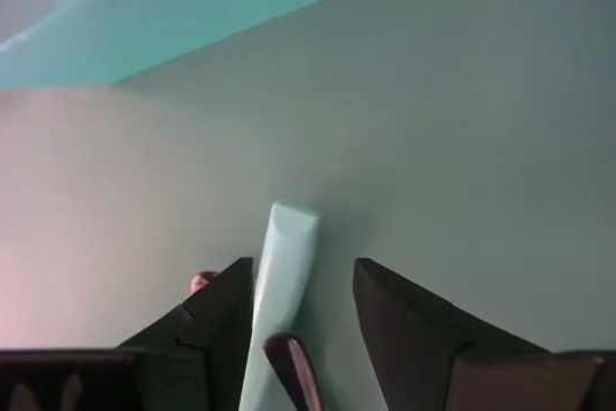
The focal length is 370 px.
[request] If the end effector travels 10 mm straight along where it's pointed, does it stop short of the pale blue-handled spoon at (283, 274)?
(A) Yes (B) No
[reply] A
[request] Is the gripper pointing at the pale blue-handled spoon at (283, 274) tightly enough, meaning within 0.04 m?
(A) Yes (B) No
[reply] A
